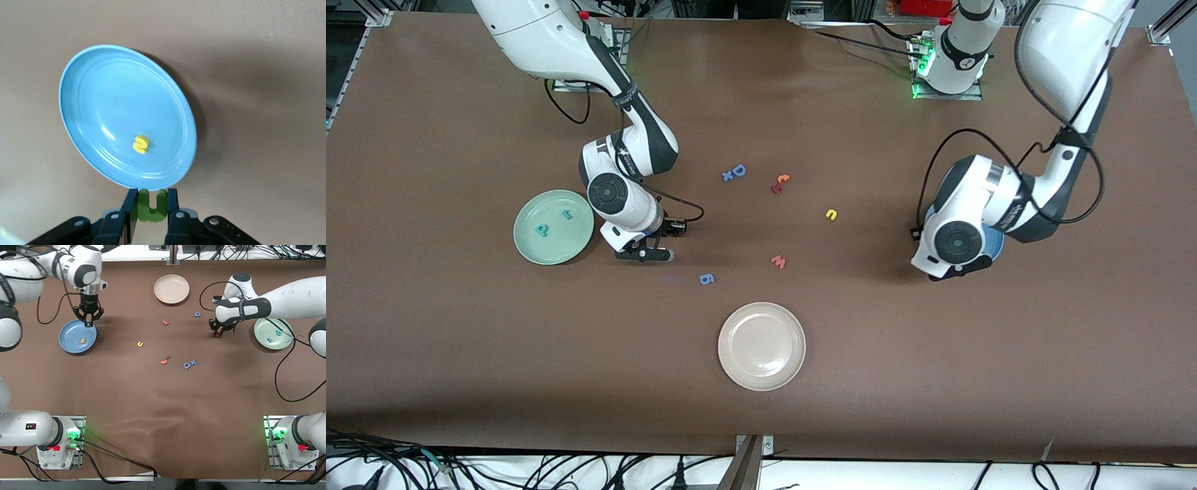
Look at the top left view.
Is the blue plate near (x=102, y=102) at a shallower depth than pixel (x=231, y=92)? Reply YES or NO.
NO
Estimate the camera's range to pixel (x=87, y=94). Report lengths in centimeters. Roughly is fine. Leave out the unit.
27
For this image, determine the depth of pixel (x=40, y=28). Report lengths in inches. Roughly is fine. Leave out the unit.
10
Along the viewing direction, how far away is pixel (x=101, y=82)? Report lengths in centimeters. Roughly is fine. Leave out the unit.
25
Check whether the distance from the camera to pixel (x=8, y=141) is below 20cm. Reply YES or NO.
NO
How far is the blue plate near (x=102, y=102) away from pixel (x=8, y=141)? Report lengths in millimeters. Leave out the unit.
297
